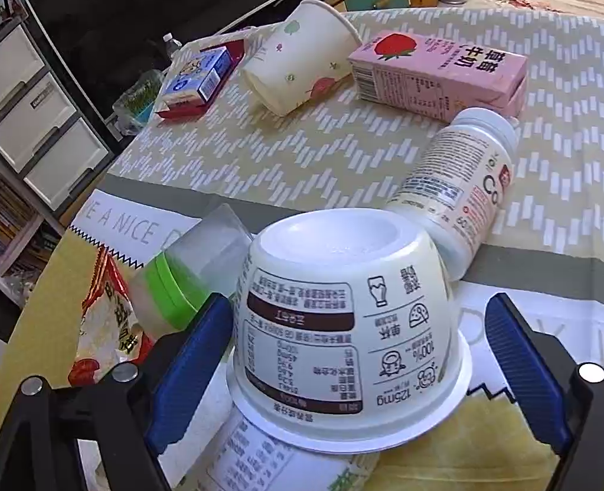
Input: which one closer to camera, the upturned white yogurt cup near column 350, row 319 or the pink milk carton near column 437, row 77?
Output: The upturned white yogurt cup is nearer.
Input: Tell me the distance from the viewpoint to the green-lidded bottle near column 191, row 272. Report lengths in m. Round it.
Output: 0.17 m, roughly.
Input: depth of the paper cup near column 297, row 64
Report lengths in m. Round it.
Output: Estimated at 0.25 m.
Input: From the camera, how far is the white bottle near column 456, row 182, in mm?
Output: Roughly 142 mm from the viewpoint.
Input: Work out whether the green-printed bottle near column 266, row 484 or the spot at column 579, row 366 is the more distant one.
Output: The green-printed bottle near column 266, row 484 is further.
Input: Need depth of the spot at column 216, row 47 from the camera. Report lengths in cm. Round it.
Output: It's 38 cm away.
